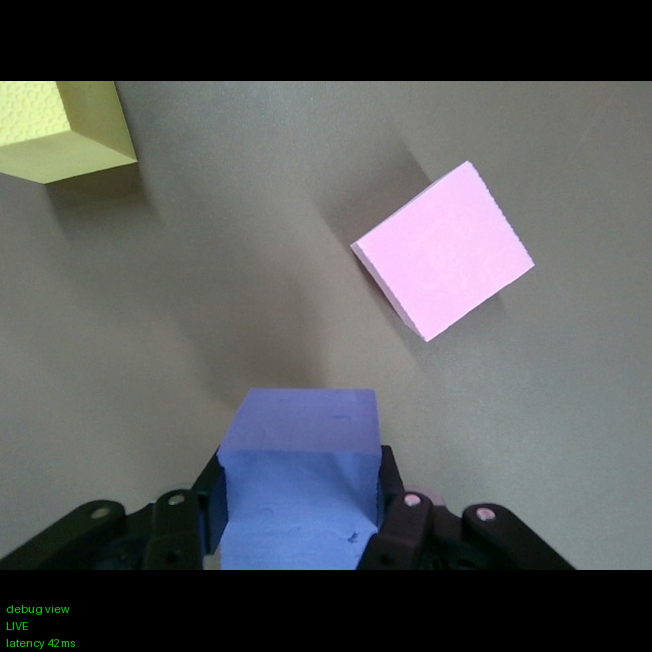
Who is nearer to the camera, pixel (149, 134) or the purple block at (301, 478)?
The purple block at (301, 478) is nearer.

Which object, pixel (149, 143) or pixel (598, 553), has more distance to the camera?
Pixel (598, 553), I'd say.

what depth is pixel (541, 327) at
It's 25.1 centimeters away.

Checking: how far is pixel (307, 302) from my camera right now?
Looks like 24.9 centimeters.

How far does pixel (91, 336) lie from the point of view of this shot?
It's 25.4 centimeters away.

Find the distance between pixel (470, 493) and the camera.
I'd say 27.2 centimeters.

